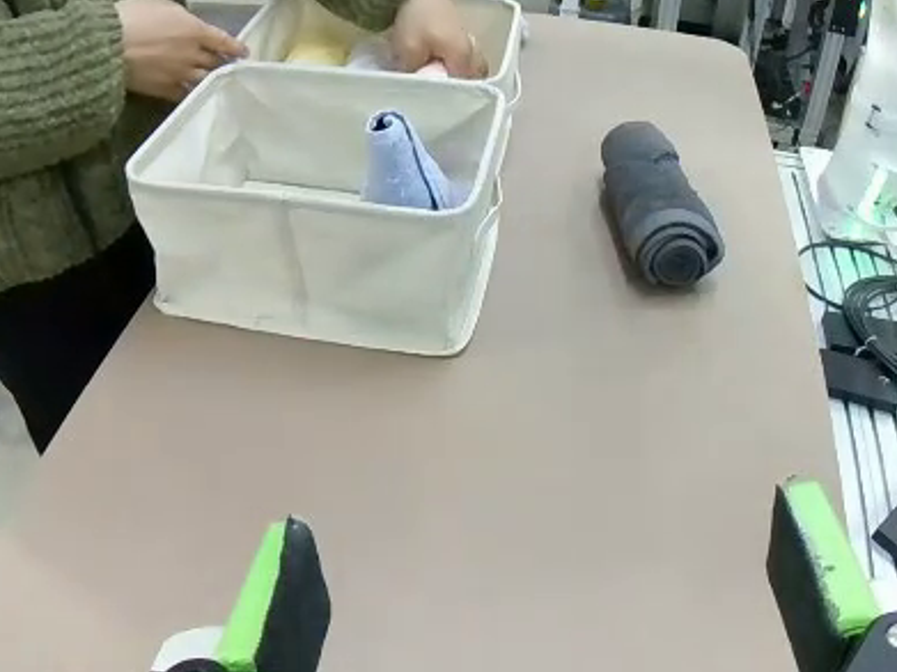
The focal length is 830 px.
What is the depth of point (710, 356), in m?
0.681
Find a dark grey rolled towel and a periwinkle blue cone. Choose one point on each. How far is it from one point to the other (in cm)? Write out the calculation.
Dark grey rolled towel: pixel (661, 202), depth ≈ 72.1 cm
Periwinkle blue cone: pixel (404, 161), depth ≈ 58.8 cm
Gap in the image plane ≈ 21.9 cm
Depth gap = 72.1 - 58.8 = 13.3 cm
Straight-line distance = sqrt(gap in the image plane^2 + depth gap^2) = sqrt(21.9^2 + 13.3^2) = 25.6 cm
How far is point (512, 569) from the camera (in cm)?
52.2
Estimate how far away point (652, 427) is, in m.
0.621
